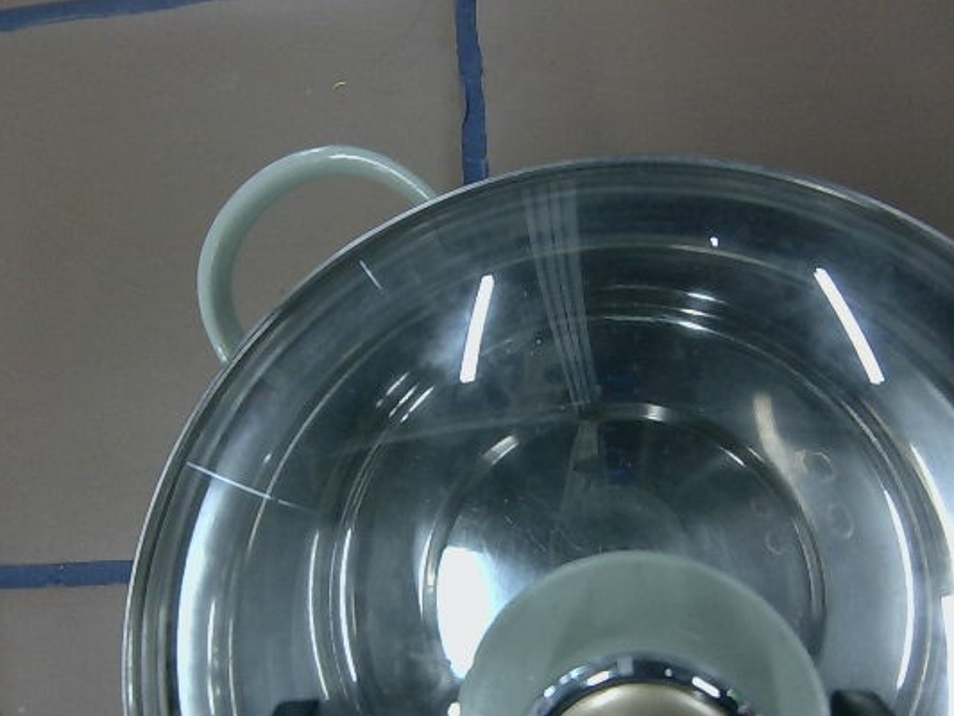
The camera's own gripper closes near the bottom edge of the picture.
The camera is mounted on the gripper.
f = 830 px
The gripper's remaining advance to be level with the lid seen at (403, 489) is 10.8 centimetres.
To bring the tool in line with the lid seen at (403, 489), nudge it left.
